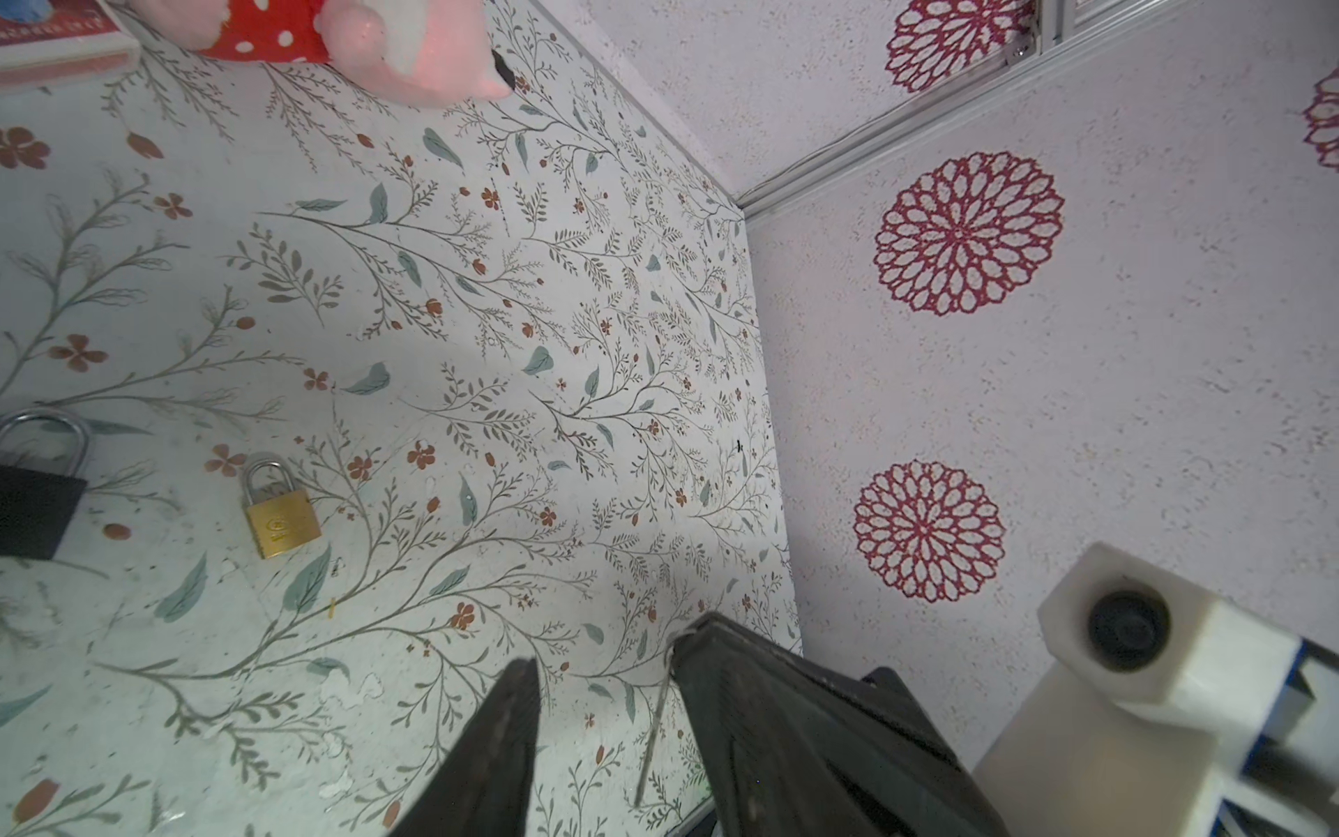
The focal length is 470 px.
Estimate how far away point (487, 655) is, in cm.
29.6
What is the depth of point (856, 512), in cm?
67.2
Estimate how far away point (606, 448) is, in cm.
41.7
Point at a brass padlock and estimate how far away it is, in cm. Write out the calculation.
Pixel: (286, 524)
Opposite edges: (259, 458), (293, 548)
Apparent size = √((293 − 259)² + (548 − 458)²) = 96 px
Physical size ≈ 4.5 cm
Depth = focal length × physical size ÷ apparent size = 470 × 4.5 ÷ 96 = 22.0 cm
